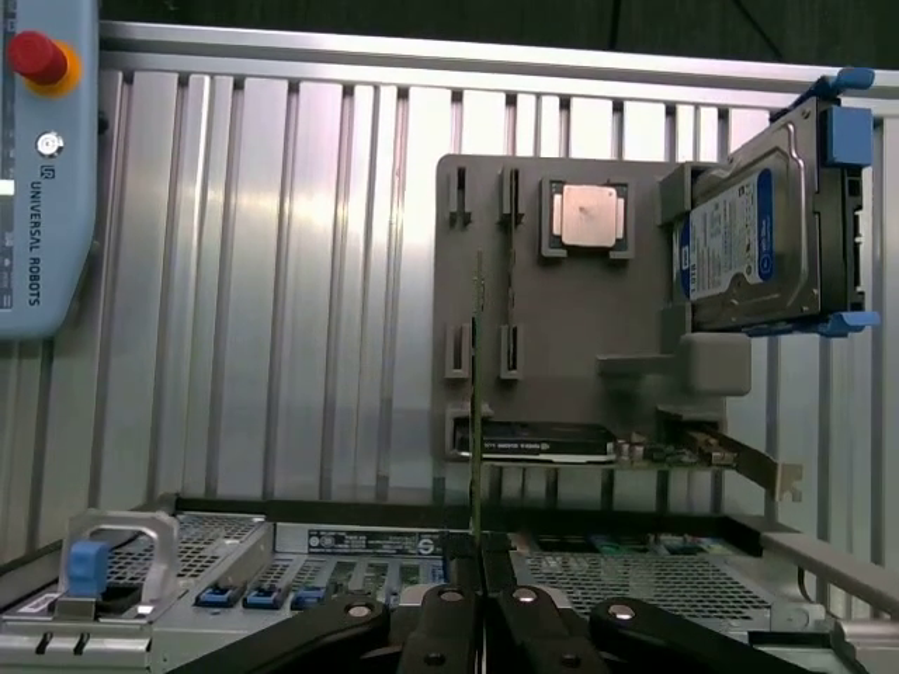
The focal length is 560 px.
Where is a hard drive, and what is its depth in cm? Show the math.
Location: (766, 242)
Endpoints: (766, 130), (769, 331)
Size in pixels = √((769 − 766)² + (331 − 130)²) = 201 px
Actual size ≈ 10.5 cm
Depth = focal length × actual size ÷ size in pixels = 560 × 10.5 ÷ 201 = 29.3 cm
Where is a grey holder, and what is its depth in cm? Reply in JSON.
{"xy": [160, 583], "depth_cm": 24.1}
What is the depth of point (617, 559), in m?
0.324
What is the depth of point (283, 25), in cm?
126.0
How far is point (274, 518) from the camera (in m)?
0.366
